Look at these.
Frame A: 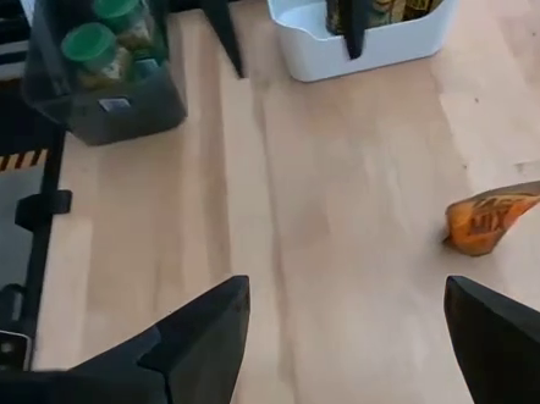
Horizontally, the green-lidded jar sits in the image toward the left.
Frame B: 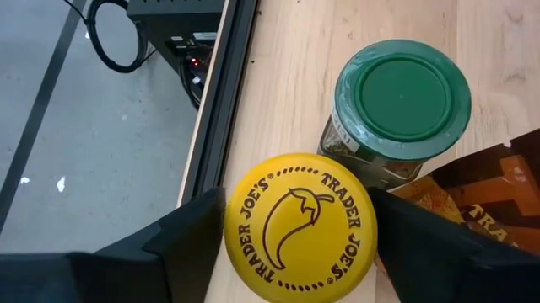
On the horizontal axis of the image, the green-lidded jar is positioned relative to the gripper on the right.
